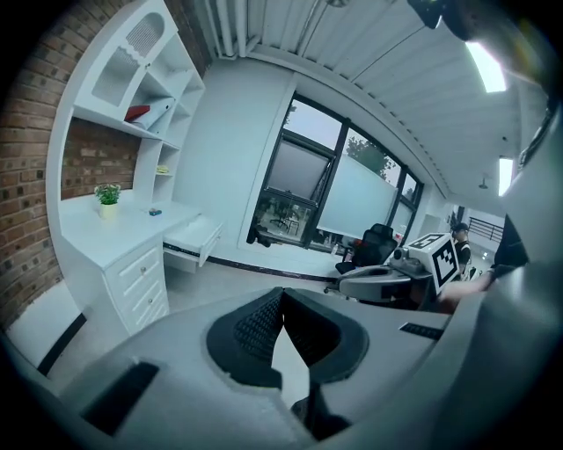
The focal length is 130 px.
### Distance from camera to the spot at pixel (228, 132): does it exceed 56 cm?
Yes

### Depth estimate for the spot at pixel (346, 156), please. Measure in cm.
183.7 cm

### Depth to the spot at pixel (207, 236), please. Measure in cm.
81.3 cm

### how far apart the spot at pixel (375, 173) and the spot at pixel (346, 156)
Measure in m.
0.729 m

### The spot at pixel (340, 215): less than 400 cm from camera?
Yes

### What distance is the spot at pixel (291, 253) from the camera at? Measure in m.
1.888 m

